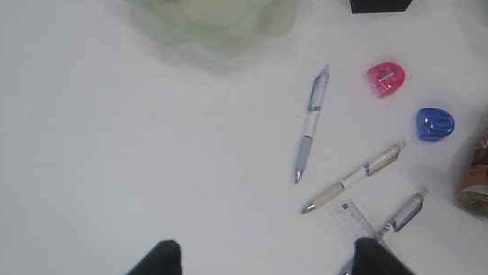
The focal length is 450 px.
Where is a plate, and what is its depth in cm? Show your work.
Position in the image: (253, 0)
Opposite edges: (129, 1), (299, 1)
Size in pixels = 299 - 129 = 170 px
Real size ~ 18.9 cm
Distance = focal length * real size / size in pixels = 450 * 18.9 / 170 = 50.0 cm
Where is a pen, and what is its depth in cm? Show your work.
Position in the image: (384, 159)
Opposite edges: (301, 212), (405, 145)
Size in pixels = sqrt((405 - 301)**2 + (212 - 145)**2) = 124 px
Real size ~ 14.7 cm
Distance = focal length * real size / size in pixels = 450 * 14.7 / 124 = 53.3 cm
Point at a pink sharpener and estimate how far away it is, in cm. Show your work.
Position in the image: (386, 77)
Opposite edges: (371, 85), (403, 70)
Size in pixels = sqrt((403 - 371)**2 + (85 - 70)**2) = 35 px
Real size ~ 4.0 cm
Distance = focal length * real size / size in pixels = 450 * 4.0 / 35 = 51.4 cm
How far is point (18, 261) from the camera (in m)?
0.448
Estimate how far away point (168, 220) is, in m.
0.472
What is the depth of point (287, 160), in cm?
50.2
